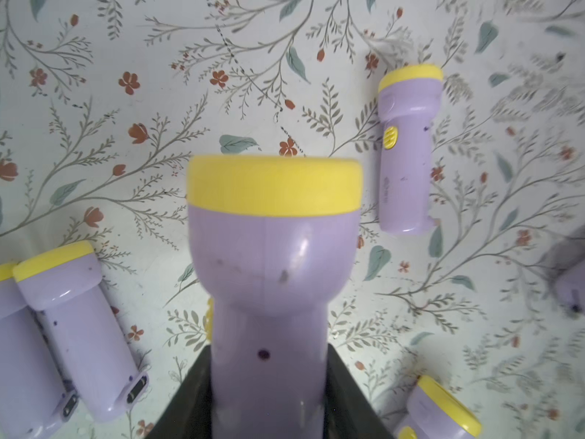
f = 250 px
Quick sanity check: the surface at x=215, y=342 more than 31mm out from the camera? yes
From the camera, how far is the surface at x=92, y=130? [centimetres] Close to 18.1cm.
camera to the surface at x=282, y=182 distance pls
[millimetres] Roughly 53mm from the viewpoint.
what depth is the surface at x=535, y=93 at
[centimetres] Somewhere near 23.8cm.
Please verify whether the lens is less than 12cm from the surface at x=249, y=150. no
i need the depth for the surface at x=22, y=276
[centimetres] About 13.9cm.
